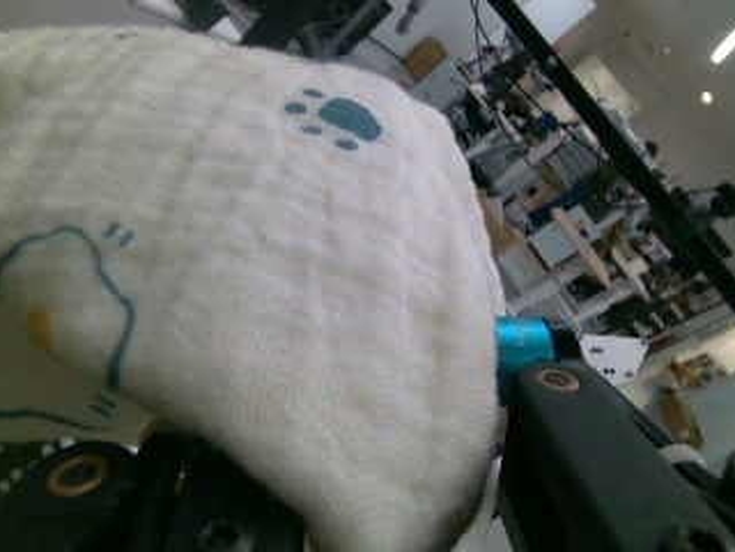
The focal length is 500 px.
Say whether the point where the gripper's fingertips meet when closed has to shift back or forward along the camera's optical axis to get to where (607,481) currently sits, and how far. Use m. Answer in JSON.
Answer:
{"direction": "back", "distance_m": 0.056}

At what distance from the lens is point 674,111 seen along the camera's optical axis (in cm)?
460.0

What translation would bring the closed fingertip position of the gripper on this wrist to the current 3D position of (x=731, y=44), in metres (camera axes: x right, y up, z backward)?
(2.901, 1.858, -4.080)

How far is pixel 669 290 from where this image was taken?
470.2 cm

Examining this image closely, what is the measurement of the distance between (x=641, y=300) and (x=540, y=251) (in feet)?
3.798

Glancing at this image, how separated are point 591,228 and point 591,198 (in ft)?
0.831

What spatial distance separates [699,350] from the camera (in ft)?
15.617

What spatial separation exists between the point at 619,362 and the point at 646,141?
504.6 centimetres

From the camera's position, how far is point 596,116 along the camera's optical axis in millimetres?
1120

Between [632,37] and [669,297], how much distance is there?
2.328 metres

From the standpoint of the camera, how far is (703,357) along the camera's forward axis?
4.750 m

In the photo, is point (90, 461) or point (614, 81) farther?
point (614, 81)

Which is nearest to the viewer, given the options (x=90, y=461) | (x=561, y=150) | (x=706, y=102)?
(x=90, y=461)

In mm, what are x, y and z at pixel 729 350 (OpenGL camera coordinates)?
(3203, -664, -4651)

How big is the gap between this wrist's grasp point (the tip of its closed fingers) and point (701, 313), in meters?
5.468

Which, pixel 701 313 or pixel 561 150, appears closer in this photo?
pixel 561 150

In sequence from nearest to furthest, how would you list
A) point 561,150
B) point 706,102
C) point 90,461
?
point 90,461
point 561,150
point 706,102

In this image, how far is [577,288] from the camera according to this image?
4.283 m

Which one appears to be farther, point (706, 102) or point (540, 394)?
point (706, 102)

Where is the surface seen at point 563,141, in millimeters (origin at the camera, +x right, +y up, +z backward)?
(1564, 1079, -4112)

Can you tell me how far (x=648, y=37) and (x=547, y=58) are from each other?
425.7 cm

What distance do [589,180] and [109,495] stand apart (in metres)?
4.596

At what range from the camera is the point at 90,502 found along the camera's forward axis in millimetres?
53

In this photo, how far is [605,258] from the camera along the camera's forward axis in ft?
14.897

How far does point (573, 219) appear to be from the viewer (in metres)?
4.272

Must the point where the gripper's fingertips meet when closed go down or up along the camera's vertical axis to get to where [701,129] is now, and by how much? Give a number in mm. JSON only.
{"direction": "up", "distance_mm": 1281}

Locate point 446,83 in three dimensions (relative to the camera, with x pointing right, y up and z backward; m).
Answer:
(0.700, 1.720, -4.525)
